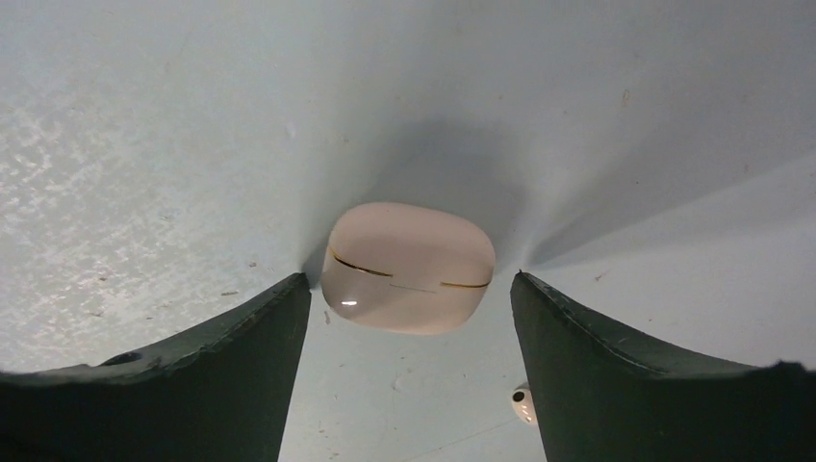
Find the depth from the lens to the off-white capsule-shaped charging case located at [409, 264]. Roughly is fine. ~13 centimeters
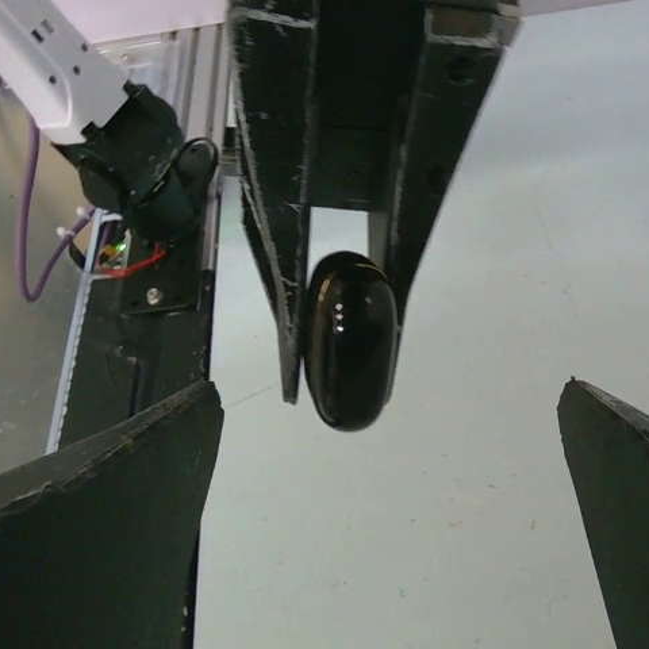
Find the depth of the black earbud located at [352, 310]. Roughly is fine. ~16 centimeters
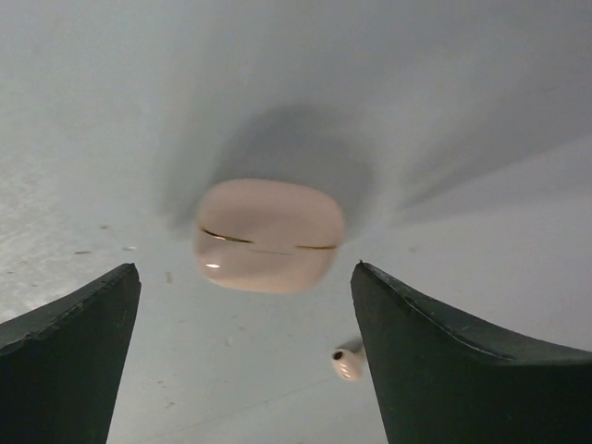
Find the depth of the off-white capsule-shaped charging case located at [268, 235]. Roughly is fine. ~14 centimeters
